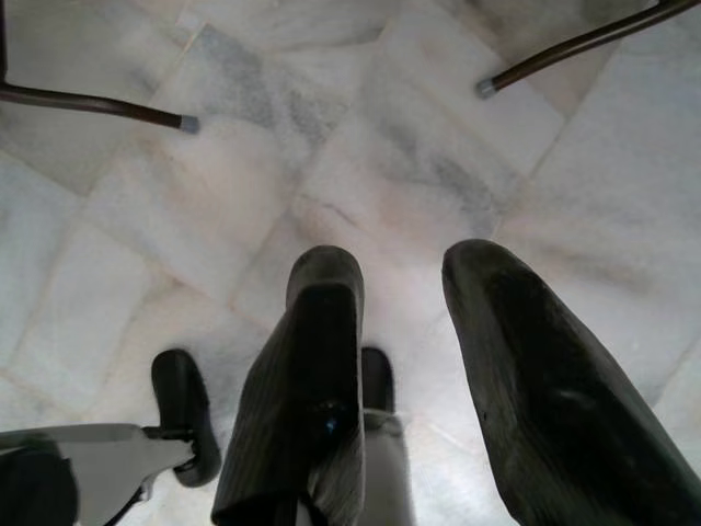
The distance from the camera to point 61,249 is 68.8 centimetres.
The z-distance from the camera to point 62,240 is 68.9 centimetres.
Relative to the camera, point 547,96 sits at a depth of 67.2 centimetres.
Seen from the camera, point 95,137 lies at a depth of 70.2 centimetres.
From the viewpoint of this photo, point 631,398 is 6.4 centimetres away.
